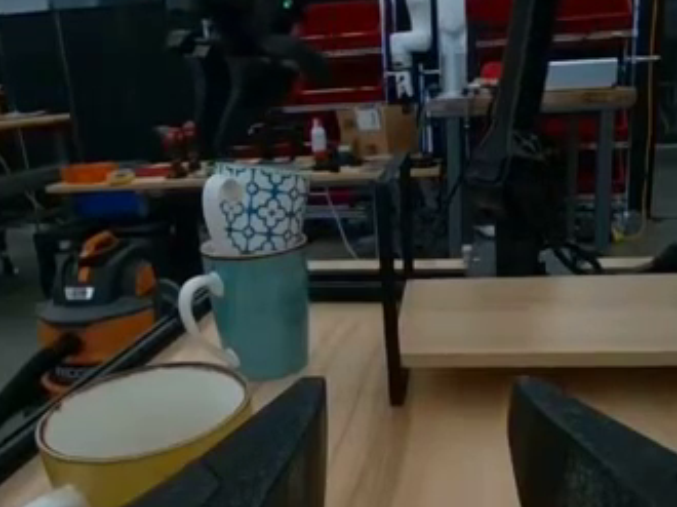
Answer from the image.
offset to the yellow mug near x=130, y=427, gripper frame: left 11.5 cm, down 9.6 cm and forward 15.6 cm
